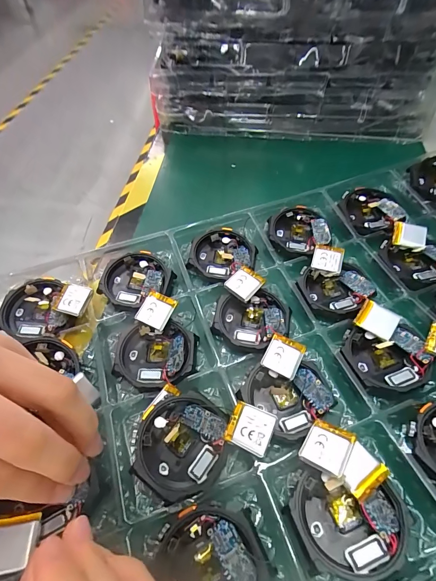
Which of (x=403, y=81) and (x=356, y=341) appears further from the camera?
(x=403, y=81)

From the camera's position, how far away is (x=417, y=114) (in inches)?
12.95

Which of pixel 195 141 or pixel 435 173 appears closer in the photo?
pixel 435 173

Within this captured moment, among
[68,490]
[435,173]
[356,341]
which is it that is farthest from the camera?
[435,173]

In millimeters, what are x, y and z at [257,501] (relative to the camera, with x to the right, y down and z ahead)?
(20, 109, 162)

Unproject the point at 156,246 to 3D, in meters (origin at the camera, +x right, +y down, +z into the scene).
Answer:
(-0.050, -0.036, 0.258)

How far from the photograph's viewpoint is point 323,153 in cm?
36.8

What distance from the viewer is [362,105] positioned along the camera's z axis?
32.0 centimetres

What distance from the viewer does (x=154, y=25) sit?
310 millimetres

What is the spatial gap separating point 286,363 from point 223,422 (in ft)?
0.170

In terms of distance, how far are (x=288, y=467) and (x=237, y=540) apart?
42mm

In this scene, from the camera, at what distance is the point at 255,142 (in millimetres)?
365

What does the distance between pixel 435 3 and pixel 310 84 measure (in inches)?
4.76

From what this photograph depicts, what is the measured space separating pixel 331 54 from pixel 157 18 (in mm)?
171

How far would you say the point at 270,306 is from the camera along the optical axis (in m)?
0.227

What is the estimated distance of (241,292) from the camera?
0.730ft

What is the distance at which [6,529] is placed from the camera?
148 millimetres

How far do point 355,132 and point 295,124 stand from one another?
0.067m

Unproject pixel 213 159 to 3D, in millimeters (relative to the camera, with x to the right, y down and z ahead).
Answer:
(-6, -163, 391)

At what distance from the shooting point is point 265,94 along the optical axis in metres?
0.322

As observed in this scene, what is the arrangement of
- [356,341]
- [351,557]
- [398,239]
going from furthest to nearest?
[398,239], [356,341], [351,557]

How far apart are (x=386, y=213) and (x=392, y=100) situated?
0.475ft
